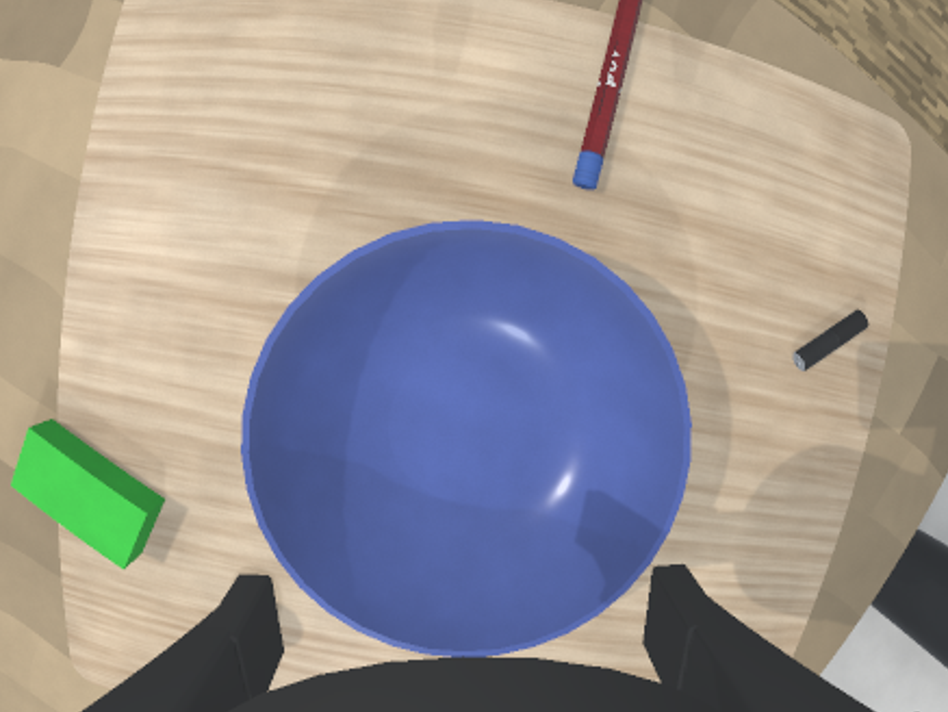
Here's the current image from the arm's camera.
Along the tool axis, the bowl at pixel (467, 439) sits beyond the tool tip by 14cm.
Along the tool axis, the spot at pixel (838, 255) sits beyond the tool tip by 15cm.
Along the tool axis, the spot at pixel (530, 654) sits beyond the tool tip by 14cm.
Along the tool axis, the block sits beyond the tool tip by 12cm.
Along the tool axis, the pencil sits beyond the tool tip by 15cm.
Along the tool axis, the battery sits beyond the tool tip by 14cm.
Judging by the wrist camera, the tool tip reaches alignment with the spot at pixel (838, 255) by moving up.
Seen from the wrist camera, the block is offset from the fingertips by 17cm left.
